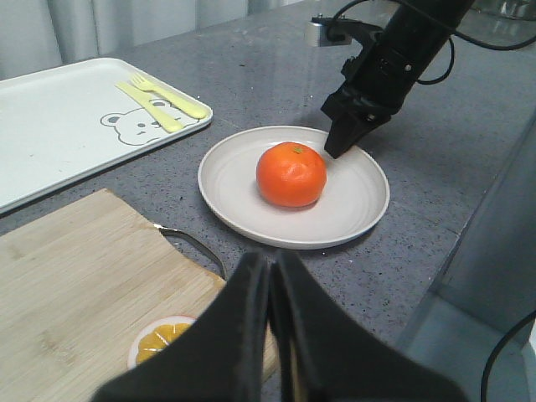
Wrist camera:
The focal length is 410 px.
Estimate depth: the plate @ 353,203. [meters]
0.443
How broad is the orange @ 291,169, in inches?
2.8
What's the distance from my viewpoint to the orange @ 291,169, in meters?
0.409
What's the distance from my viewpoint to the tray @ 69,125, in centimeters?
52.1
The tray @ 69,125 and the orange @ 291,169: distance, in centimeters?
30.1
